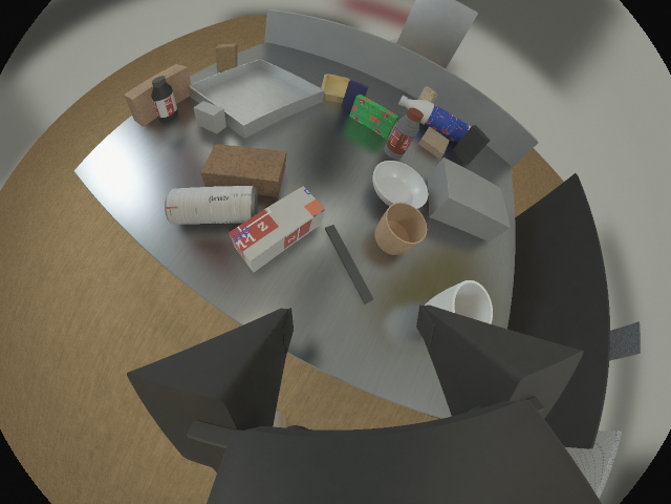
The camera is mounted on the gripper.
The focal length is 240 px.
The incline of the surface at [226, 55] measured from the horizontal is 90 degrees.
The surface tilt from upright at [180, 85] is 0 degrees.
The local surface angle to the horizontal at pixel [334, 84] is 2 degrees.
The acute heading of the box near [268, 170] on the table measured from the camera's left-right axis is 4 degrees.
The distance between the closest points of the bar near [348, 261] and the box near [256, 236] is 1 cm.
